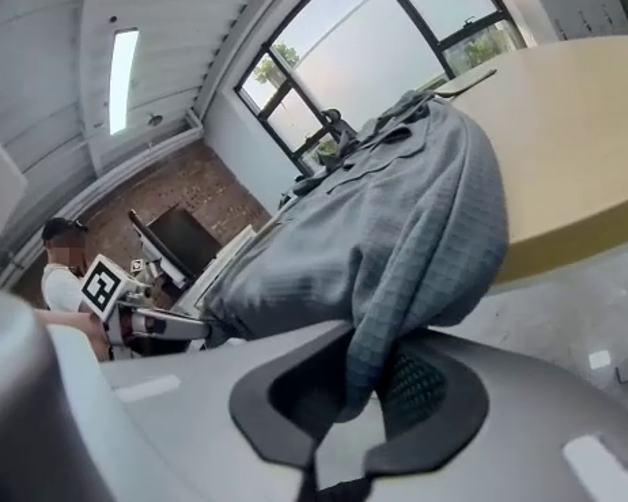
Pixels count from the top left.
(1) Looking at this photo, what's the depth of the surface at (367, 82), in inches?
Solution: 73.6 inches from the camera.
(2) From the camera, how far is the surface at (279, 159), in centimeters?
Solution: Looks like 302.6 centimeters.
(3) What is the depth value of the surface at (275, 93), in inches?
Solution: I'd estimate 97.6 inches.
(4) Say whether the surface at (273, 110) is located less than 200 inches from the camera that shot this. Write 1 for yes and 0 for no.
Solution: 1
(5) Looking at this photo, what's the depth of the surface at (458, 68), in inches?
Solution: Close to 49.6 inches.
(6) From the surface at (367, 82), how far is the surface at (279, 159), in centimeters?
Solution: Approximately 171.1 centimeters.
